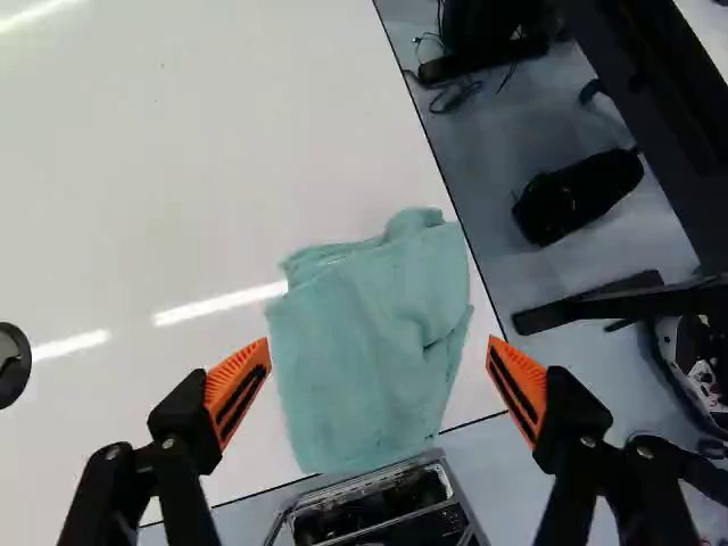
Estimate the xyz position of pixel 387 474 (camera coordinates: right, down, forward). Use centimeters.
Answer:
(4.3, 61.3, 87.2)

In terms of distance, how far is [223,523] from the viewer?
0.85m

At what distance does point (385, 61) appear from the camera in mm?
309

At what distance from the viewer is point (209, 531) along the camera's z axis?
0.08 m

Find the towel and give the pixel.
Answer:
(364, 354)

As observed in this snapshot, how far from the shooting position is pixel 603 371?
1.01 meters

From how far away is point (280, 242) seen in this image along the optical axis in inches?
11.04

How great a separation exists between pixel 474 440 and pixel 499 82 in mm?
1502

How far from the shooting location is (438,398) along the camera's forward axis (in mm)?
235

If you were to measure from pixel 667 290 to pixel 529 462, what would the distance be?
2.417ft

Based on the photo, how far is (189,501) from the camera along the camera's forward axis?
8.5 cm

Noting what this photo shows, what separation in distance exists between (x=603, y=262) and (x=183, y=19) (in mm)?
1403

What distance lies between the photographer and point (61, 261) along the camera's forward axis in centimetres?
28.1

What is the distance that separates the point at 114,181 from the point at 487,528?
4.460ft

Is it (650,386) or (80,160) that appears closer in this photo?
(80,160)

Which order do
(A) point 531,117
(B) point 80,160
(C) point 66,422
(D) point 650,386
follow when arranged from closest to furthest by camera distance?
(C) point 66,422, (B) point 80,160, (D) point 650,386, (A) point 531,117

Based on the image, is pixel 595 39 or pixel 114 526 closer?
pixel 114 526

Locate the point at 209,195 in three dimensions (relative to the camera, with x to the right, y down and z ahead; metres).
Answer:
(-0.176, -0.096, 0.289)
